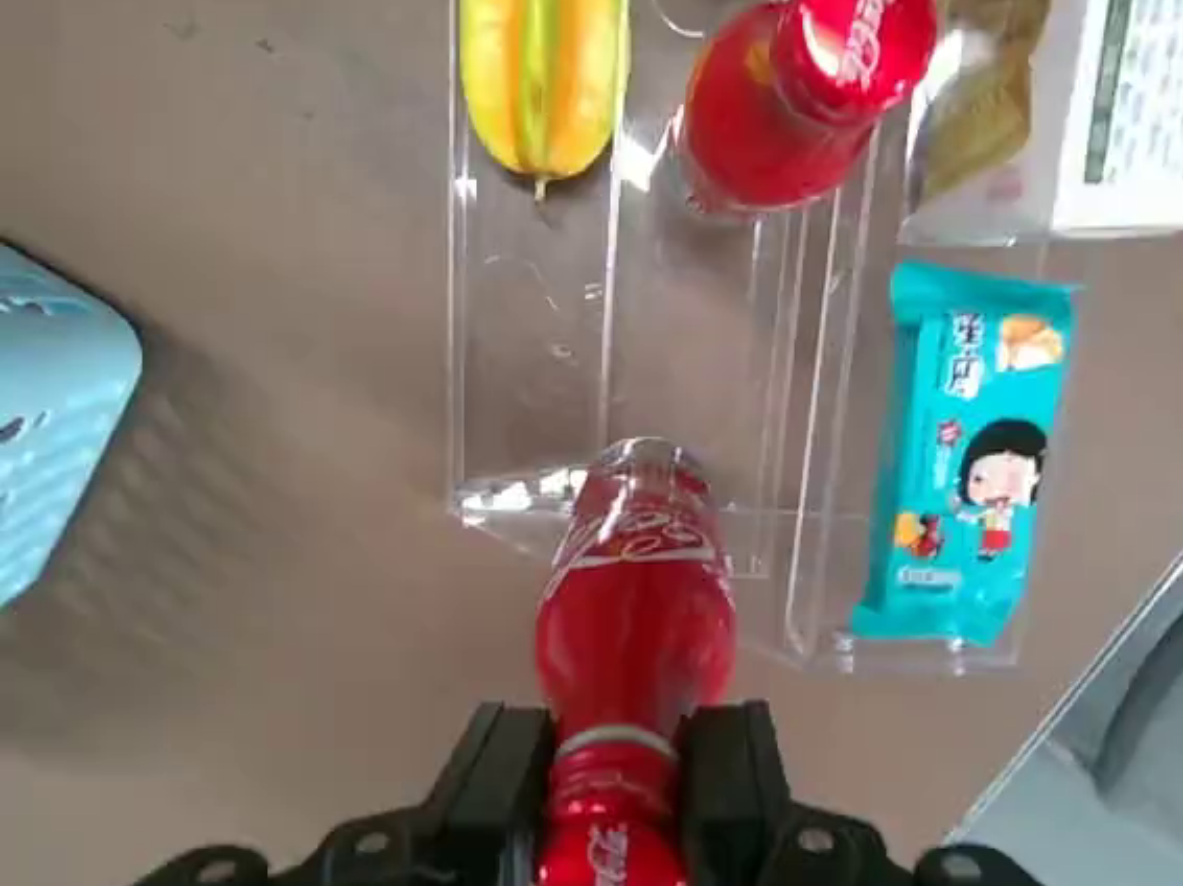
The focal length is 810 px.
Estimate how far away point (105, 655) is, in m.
0.434
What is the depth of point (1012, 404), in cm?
24.5
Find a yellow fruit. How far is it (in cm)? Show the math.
Location: (540, 40)
Endpoints: (465, 88), (623, 88)
Apparent span = 623 - 465 = 158 px
Real span ≈ 6.6 cm
Depth = focal length × real span / apparent span = 810 × 6.6 / 158 = 33.8 cm
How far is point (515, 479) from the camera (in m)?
0.428
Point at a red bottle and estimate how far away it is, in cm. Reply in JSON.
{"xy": [615, 855], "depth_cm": 11.5}
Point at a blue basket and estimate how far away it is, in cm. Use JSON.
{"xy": [72, 360], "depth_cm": 32.9}
